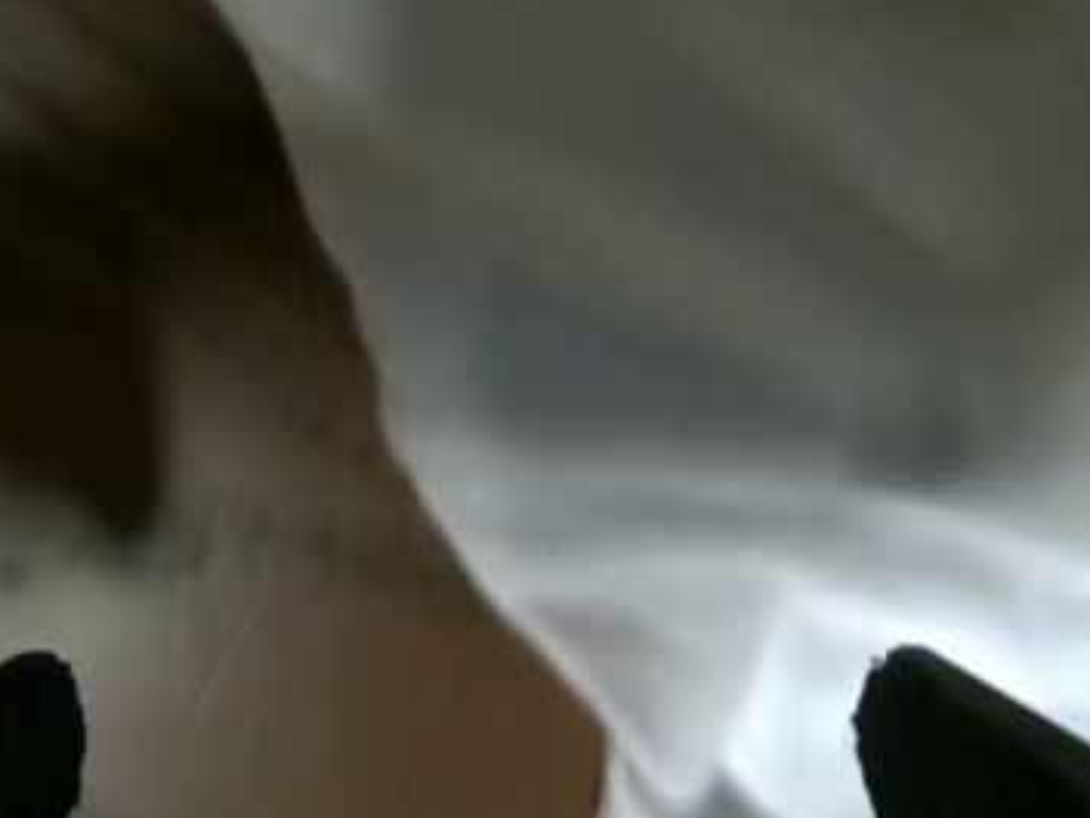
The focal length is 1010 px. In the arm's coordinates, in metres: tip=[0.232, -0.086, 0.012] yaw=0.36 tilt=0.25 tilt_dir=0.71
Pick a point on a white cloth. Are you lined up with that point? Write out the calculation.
White cloth: at (869, 118)
Going straight down, the gripper lands at: (418, 568)
Offset right in the image ≈ 0.048 m
Offset up in the image ≈ 0.051 m
Image right, in the arm's axes = (cos(yaw), sin(yaw)) = (cos(0.36), sin(0.36)) = (0.936, 0.352)
Image up, in the arm's axes = (-sin(yaw), cos(yaw)) = (-0.352, 0.936)
Move = offset right × image right + offset up × image up = 0.048 × (0.936, 0.352) + 0.051 × (-0.352, 0.936) = (0.027, 0.065) m
Target = tip + move = (0.232, -0.086) + (0.027, 0.065) = (0.259, -0.021) m
Length of the move = √(0.027² + 0.065²) = 0.070 m
Lined up (within 0.02 m)? 0.070 ≥ 0.02, so no
